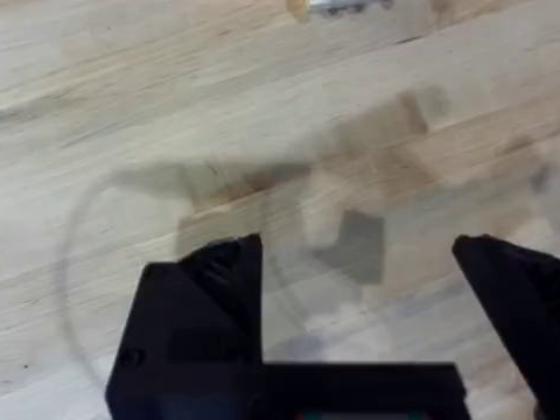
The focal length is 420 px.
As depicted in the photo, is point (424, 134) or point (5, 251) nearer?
point (5, 251)

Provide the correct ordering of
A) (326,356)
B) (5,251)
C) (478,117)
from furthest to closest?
(478,117)
(326,356)
(5,251)

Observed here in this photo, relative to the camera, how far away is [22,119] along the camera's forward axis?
35.6 cm

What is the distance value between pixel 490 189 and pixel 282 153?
21.1 cm

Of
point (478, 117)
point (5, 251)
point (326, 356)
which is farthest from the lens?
point (478, 117)

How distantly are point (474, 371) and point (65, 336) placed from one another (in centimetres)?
38.5

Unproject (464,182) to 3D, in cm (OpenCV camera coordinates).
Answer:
(18.1, -2.7, 42.4)

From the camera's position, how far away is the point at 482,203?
428mm

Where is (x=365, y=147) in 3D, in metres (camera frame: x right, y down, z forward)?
(0.081, -0.059, 0.408)

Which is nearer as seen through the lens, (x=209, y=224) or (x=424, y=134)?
(x=209, y=224)

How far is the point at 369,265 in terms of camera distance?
40.7 cm

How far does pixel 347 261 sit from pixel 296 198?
0.08m

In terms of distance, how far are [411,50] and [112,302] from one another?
36.4cm

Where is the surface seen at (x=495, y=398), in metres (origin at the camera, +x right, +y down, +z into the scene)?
(0.213, 0.187, 0.429)

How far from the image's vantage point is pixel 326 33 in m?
0.40

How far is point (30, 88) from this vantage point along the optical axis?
358 mm

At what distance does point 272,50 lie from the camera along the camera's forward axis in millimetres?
394

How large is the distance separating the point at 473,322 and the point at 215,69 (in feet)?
1.14

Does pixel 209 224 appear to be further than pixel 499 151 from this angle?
No

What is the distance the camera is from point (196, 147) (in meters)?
0.38

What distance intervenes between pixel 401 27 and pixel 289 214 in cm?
21.0

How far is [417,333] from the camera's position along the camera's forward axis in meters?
0.41

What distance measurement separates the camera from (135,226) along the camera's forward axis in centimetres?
37.1
